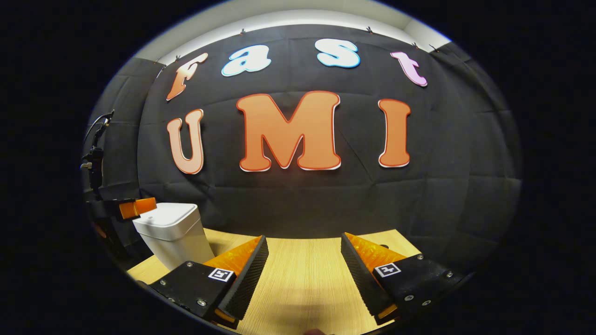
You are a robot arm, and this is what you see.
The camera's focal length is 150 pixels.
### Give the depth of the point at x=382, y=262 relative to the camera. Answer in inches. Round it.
Looks like 3 in.

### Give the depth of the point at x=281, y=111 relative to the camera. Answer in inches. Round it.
Looks like 19 in.

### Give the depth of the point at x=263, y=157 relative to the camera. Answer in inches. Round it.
Looks like 20 in.

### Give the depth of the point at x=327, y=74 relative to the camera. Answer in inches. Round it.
Looks like 18 in.

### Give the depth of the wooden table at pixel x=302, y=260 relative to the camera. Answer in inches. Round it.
Looks like 20 in.

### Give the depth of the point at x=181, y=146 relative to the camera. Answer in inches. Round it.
Looks like 21 in.

